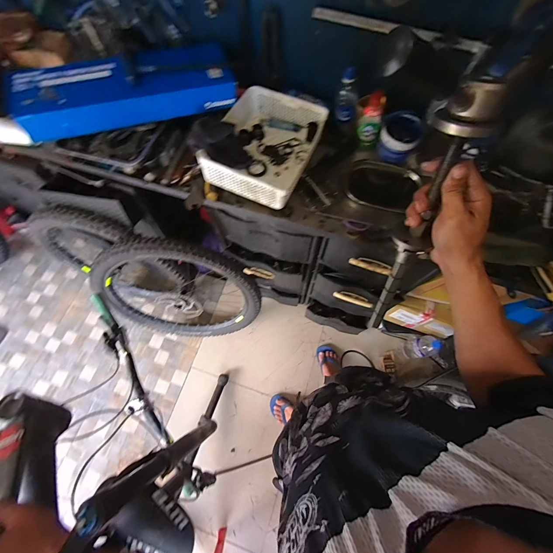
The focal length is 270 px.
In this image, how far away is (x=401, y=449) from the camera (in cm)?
24.8

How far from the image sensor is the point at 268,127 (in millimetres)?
825

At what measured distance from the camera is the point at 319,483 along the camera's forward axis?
28.0 centimetres

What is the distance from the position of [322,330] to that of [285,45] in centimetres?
117.3

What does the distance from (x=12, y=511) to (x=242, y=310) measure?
3.099 feet

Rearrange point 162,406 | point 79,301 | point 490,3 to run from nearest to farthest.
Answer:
point 490,3, point 162,406, point 79,301

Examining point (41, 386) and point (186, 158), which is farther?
point (41, 386)

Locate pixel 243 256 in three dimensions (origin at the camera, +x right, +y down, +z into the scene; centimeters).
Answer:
(-12.9, -7.9, 106.7)

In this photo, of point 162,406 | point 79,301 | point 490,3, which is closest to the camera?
point 490,3

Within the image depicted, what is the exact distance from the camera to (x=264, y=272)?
102.6 cm

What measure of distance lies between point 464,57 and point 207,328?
4.416 feet

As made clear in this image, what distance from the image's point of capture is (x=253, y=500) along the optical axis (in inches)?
47.83

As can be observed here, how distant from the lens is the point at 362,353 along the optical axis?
138.9 centimetres

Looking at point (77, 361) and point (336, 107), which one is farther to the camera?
point (77, 361)

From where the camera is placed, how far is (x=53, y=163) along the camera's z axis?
2.869 feet

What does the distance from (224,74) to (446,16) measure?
0.568 metres

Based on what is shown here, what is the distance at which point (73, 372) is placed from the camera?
1.417 meters

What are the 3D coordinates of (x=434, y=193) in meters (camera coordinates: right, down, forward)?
(0.200, -0.105, 0.346)

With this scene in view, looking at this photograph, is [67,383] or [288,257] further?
[67,383]

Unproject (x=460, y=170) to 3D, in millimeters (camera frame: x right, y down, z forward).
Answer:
(213, -122, 316)

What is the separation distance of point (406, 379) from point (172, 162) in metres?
1.300

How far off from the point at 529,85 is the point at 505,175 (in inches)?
7.66

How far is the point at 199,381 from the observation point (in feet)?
4.618
